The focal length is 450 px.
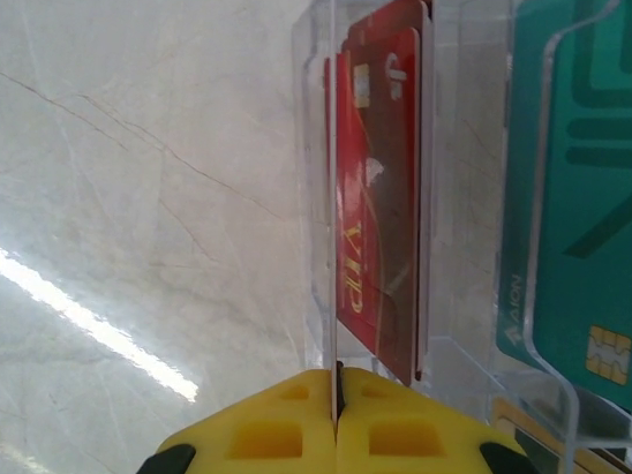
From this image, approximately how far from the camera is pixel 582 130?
91 mm

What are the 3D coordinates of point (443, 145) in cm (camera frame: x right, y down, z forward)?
(4.3, -3.1, 15.1)

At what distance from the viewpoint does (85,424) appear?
0.174m

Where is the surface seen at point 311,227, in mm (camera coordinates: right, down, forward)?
(-1, -3, 157)

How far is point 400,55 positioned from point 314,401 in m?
0.074

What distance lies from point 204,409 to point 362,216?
0.102 m

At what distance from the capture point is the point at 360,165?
0.122 m

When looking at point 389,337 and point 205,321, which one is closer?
point 389,337

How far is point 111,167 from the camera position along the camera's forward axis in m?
0.150

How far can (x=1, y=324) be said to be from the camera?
0.534 ft

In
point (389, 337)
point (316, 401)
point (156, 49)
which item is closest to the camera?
point (316, 401)

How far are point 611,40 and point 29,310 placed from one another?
0.613 ft

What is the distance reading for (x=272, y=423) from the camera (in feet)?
0.232

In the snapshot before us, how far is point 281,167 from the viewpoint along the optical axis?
152 millimetres

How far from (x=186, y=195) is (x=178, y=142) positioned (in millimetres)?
18

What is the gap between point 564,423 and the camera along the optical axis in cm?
10.6

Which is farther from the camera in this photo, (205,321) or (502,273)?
(205,321)

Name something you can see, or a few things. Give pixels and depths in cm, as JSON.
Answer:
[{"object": "green card", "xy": [610, 200], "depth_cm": 8.9}]
